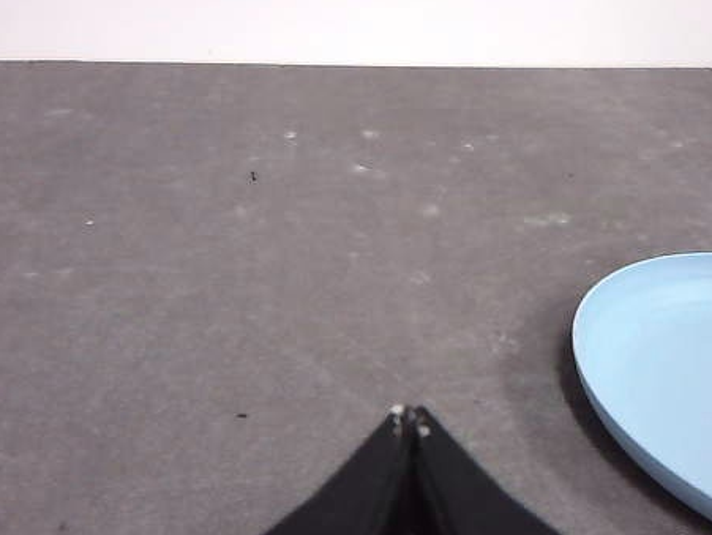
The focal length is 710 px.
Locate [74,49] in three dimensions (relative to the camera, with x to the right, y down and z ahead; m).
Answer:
(-0.277, -0.216, 0.744)

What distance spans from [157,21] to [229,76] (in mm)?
95

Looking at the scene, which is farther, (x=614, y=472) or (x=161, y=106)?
(x=161, y=106)

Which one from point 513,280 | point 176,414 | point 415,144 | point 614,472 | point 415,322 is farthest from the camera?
point 415,144

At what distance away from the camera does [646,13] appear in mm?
784

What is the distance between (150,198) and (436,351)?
23.6 centimetres

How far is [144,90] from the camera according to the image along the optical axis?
0.672m

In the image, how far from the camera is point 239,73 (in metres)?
0.732

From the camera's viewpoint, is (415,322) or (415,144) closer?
(415,322)

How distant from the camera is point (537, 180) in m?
0.533

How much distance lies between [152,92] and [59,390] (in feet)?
1.349

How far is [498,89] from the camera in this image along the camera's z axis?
2.361 ft

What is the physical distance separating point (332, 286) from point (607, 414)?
169mm

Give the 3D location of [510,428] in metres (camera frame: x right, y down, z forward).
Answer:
(0.067, 0.070, 0.304)

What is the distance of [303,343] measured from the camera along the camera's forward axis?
1.158 ft

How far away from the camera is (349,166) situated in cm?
54.1

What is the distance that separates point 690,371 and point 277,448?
0.200 meters

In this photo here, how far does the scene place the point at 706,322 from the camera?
1.212 feet

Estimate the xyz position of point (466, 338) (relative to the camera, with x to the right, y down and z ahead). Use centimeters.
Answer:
(5.6, 3.6, 35.9)

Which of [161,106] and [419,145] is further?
[161,106]

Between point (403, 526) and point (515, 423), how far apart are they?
0.206m

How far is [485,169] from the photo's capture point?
1.796 ft

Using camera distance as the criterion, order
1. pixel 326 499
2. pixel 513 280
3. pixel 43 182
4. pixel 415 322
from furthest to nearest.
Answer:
pixel 43 182 → pixel 513 280 → pixel 415 322 → pixel 326 499
